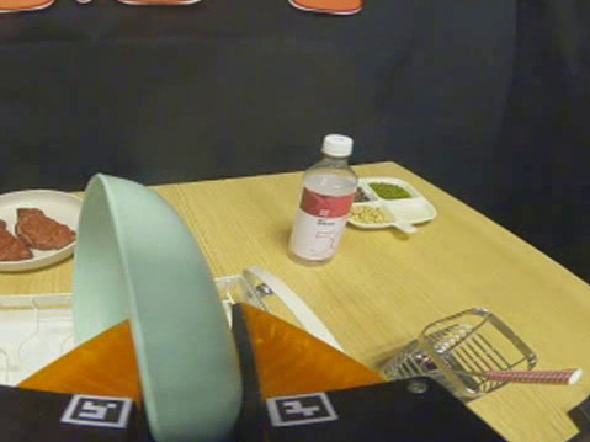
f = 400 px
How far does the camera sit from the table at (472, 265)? roughly 516 mm
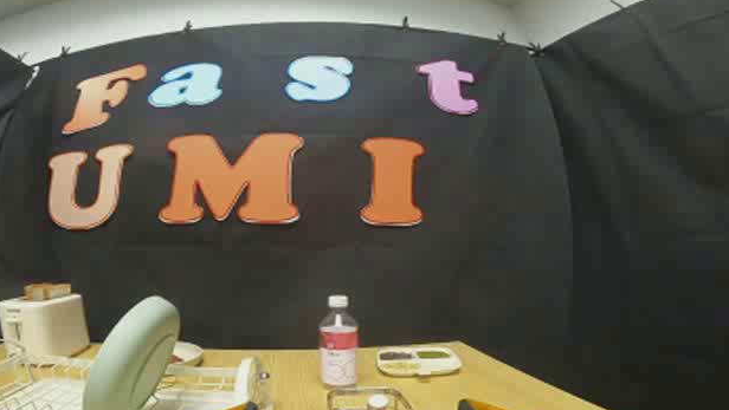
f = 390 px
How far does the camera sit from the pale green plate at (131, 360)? roughly 257 mm
